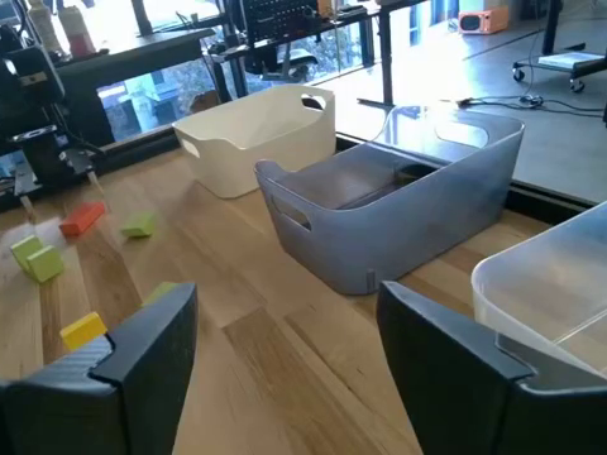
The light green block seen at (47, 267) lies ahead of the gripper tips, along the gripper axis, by 29.6 cm.
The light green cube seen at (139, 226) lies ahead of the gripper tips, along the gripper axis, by 33.9 cm.
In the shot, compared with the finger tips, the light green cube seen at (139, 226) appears higher.
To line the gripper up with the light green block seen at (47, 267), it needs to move 23.0 cm to the left.
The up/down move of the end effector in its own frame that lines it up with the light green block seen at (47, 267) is 13.5 cm down.
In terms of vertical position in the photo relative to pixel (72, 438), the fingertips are further up.
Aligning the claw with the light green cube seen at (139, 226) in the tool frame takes 14.0 cm to the left and 10.5 cm down.
